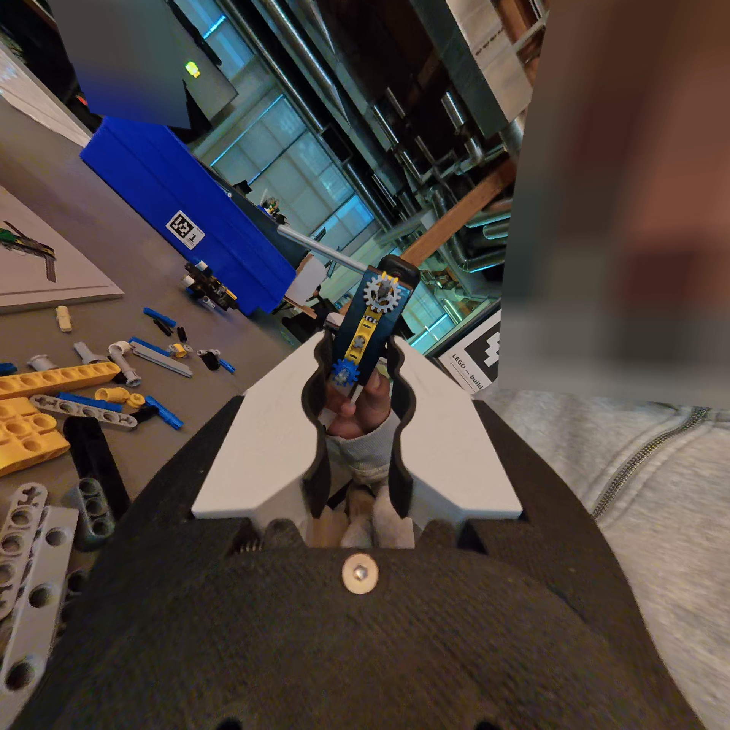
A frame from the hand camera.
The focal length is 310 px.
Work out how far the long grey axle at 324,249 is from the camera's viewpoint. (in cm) ~14.2cm
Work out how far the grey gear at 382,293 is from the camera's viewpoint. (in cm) ~13.5cm
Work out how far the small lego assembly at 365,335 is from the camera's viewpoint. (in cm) ~14.3cm
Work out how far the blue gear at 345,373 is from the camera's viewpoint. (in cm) ~14.5cm
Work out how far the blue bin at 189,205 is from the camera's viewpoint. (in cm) ~40.3cm
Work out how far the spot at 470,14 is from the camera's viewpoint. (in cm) ~199.0cm
